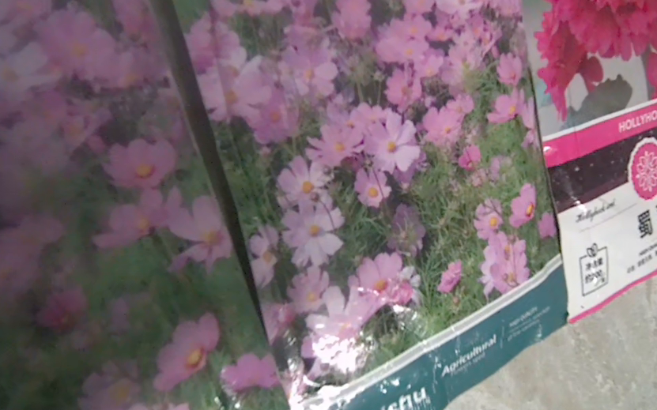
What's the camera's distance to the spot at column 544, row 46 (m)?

The depth is 0.176 metres.

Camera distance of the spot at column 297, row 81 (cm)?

Estimated at 14.0 centimetres.

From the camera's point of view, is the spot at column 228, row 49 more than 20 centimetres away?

no

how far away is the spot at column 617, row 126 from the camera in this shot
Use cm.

19.4 centimetres, roughly.

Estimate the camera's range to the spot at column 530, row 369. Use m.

About 0.186 metres from the camera.

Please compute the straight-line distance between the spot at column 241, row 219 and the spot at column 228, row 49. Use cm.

Around 3.8 centimetres, point to point.

